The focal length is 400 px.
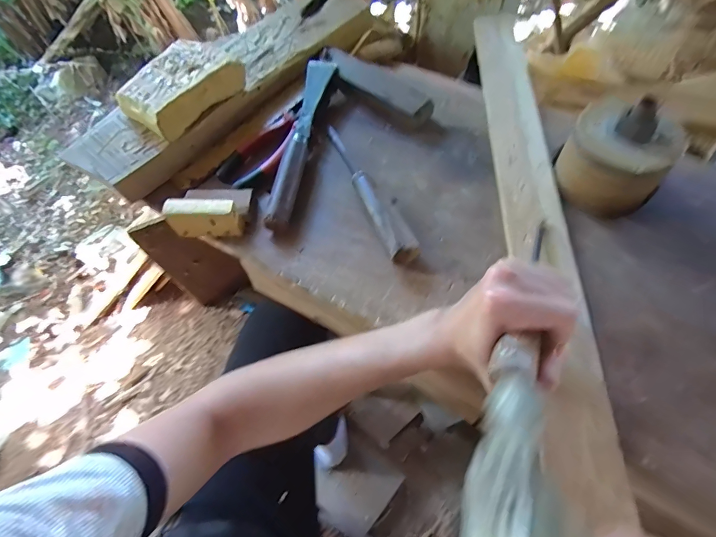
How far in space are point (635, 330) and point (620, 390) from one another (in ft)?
0.209

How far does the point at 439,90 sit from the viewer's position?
56.5 centimetres

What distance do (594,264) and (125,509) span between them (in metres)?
0.457

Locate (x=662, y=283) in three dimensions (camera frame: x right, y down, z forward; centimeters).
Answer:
(30.2, 1.5, 39.8)

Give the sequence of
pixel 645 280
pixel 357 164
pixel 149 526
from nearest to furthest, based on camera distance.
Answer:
1. pixel 149 526
2. pixel 645 280
3. pixel 357 164

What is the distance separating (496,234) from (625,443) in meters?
0.222

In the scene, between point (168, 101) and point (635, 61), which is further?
point (635, 61)

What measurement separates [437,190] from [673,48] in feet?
6.647

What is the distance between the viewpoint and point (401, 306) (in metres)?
0.411

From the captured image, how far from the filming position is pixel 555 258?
0.403 metres

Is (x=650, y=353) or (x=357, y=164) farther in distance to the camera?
(x=357, y=164)

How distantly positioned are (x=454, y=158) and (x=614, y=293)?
0.767 feet

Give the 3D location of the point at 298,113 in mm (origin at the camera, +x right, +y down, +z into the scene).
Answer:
(-79, -205, 528)

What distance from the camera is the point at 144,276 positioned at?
1.477 meters

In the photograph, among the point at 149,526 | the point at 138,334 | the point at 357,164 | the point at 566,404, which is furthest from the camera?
the point at 138,334

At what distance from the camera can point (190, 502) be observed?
1.623ft

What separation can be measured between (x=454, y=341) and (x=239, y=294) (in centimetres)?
109.3

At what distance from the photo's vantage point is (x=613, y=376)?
365mm

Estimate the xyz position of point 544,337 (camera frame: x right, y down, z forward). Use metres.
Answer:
(0.128, 0.048, 0.275)

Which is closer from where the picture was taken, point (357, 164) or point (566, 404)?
point (566, 404)

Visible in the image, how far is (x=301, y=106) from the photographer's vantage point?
52.8cm

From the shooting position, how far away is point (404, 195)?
47.5cm

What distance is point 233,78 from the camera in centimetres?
51.4
